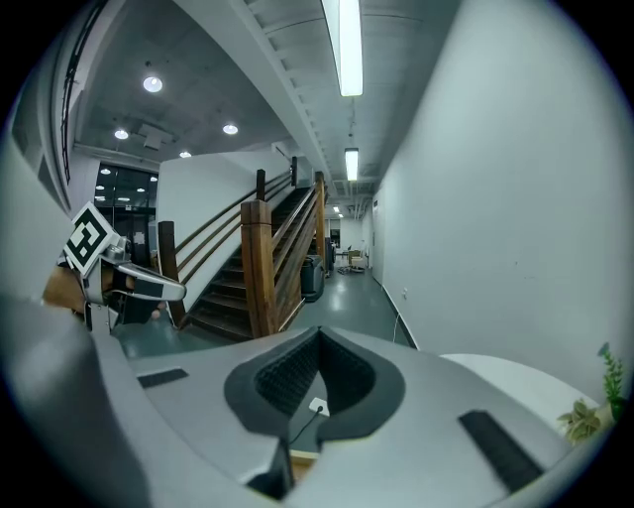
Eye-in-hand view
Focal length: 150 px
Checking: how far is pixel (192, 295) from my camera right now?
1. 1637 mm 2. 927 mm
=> 1
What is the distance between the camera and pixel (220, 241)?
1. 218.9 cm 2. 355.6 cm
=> 1
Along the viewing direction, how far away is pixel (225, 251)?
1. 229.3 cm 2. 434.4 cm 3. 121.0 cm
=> 1
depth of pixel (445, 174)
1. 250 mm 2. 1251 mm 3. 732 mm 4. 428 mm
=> 3
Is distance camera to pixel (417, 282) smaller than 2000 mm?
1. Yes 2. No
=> 1
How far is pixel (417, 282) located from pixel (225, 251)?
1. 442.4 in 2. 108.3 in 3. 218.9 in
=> 2
